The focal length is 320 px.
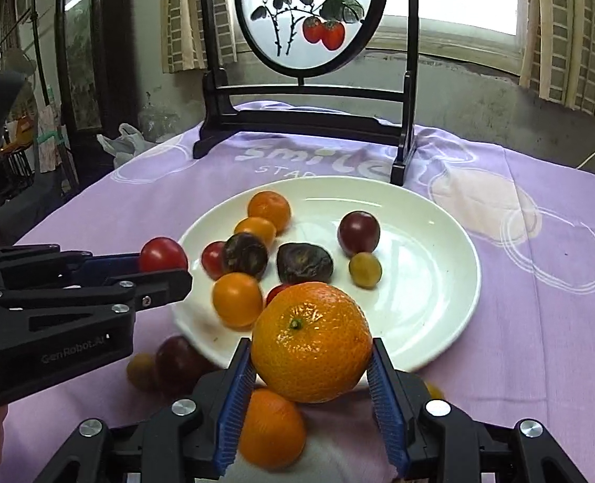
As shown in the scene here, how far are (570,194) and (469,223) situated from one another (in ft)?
0.713

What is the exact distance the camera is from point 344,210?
33.7cm

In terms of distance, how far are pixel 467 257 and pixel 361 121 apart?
0.979ft

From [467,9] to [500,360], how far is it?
1.066 metres

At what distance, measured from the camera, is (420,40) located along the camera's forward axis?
0.833 metres

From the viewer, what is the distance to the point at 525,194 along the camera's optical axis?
13.91 inches

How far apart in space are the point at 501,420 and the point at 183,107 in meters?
1.563

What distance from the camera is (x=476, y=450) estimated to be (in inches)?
2.10

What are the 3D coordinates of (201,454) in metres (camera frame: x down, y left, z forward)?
(0.048, 0.023, 0.060)

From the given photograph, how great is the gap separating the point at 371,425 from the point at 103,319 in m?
0.157

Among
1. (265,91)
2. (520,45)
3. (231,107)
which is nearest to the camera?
(265,91)

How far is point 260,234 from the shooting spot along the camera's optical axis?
280 millimetres

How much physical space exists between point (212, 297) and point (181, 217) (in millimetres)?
175

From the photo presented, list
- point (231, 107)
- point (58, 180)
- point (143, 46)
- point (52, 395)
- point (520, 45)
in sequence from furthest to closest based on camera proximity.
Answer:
point (58, 180), point (143, 46), point (520, 45), point (231, 107), point (52, 395)

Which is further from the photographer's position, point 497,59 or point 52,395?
point 497,59

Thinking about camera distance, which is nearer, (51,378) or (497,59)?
(51,378)

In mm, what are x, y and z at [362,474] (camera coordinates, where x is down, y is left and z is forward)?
(129, -35, 144)

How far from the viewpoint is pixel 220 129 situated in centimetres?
56.7

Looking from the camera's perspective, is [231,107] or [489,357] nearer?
[489,357]

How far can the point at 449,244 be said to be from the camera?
0.263 metres

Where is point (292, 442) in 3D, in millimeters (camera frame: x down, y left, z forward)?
(102, 4, 142)

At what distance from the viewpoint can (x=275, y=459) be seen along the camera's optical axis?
0.139 m

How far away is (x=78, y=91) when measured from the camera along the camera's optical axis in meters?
1.292
